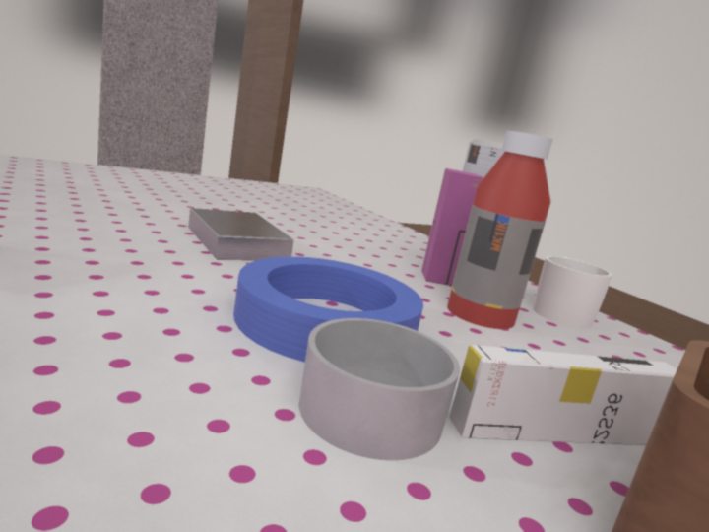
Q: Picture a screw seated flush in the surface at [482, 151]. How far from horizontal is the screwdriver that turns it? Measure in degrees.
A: 1 deg
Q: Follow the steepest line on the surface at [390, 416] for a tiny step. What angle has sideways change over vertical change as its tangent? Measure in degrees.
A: 1 deg
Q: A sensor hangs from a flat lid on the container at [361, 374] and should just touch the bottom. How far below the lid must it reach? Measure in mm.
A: 24 millimeters
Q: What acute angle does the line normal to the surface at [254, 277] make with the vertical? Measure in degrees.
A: 0 deg
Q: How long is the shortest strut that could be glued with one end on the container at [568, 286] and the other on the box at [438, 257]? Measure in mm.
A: 62 millimeters
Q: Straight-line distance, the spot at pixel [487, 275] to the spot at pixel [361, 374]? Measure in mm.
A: 139 millimeters
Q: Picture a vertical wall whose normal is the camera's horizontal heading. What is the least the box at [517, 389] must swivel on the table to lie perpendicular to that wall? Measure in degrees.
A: 76 deg
